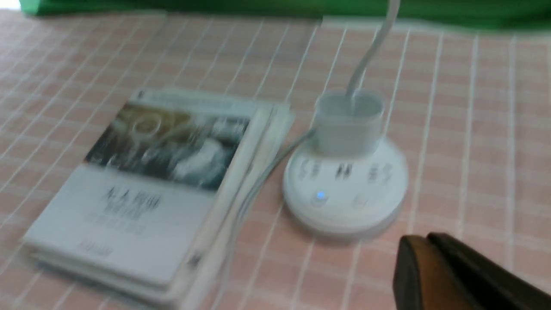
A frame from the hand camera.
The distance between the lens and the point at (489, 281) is 9.0 cm.
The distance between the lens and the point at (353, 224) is 34.7 cm.
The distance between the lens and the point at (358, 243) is 36.0 cm.
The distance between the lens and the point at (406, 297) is 10.6 cm.
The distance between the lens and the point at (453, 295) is 8.5 cm.
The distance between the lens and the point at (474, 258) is 10.1 cm.
